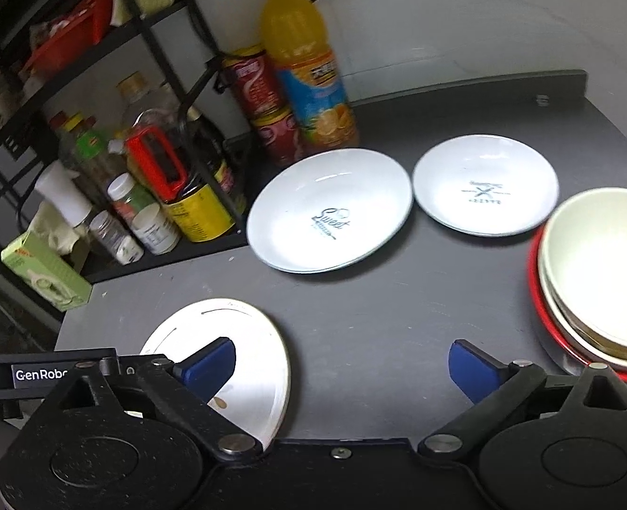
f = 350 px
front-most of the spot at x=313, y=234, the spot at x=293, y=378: The spot at x=293, y=378.
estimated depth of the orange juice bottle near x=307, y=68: 383 mm.
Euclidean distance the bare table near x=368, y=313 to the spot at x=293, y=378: 96 mm.
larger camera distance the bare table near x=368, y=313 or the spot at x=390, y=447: The bare table near x=368, y=313.
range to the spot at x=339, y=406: 289 mm.
